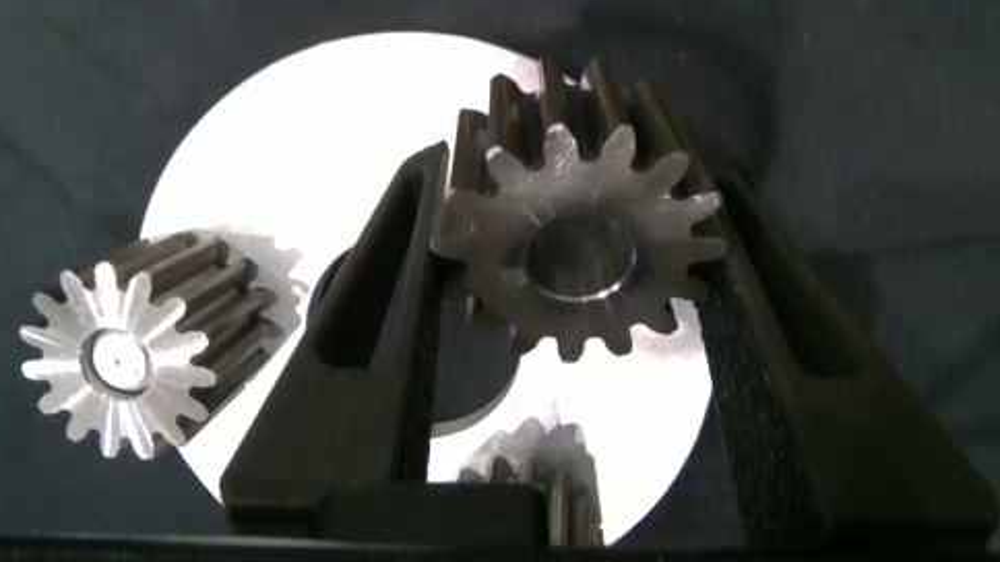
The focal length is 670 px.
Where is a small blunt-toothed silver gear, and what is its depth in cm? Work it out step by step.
Location: (569, 234)
Opposite edges: (491, 86), (638, 323)
Apparent size = sqrt((638 - 491)**2 + (323 - 86)**2) = 279 px
Real size ~ 4.4 cm
Depth = focal length * real size / apparent size = 670 * 4.4 / 279 = 10.6 cm
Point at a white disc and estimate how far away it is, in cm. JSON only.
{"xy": [284, 166], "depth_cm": 15.0}
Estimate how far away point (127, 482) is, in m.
0.179
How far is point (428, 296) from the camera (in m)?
0.091
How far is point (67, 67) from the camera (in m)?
0.158
